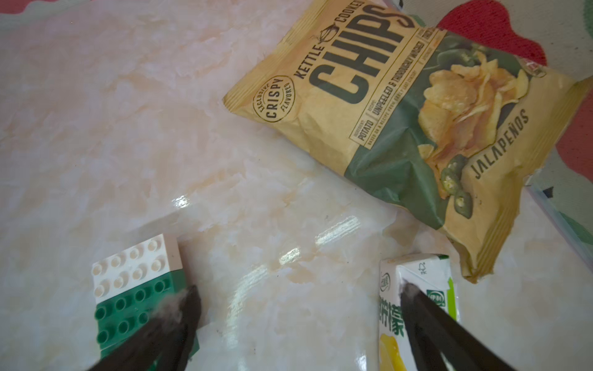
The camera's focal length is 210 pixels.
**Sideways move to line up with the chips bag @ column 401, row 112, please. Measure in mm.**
My estimate is 83 millimetres right.

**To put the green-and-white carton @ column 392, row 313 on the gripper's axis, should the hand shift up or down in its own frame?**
Move the gripper down.

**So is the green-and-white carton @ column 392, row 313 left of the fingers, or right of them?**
Should be right.

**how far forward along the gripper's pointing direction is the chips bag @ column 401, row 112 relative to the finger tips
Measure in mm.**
Still 109 millimetres.

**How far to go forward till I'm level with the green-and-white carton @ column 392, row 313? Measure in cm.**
4 centimetres or so.

